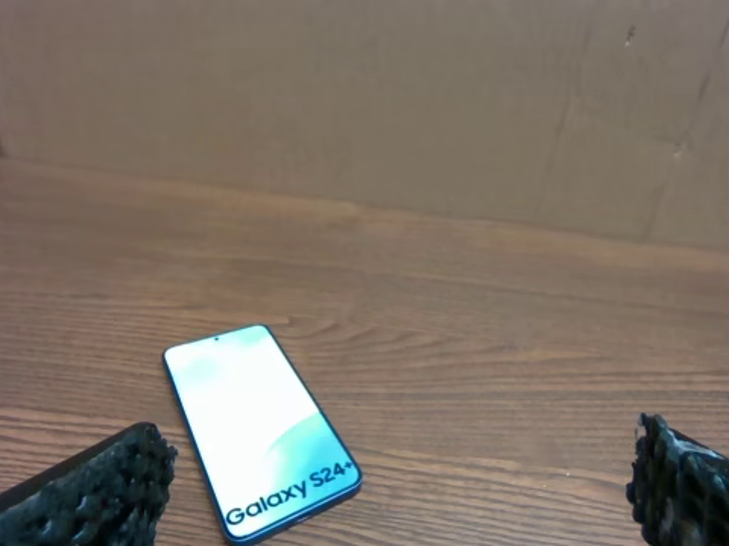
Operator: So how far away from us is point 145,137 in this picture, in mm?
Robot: About 619 mm
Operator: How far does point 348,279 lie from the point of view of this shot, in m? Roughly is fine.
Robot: About 0.47 m
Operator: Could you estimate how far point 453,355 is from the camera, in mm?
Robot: About 380 mm
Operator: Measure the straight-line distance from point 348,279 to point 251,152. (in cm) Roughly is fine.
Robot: About 25 cm
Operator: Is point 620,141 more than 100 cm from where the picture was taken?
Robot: No
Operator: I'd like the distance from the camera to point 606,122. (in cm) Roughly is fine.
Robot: About 55 cm
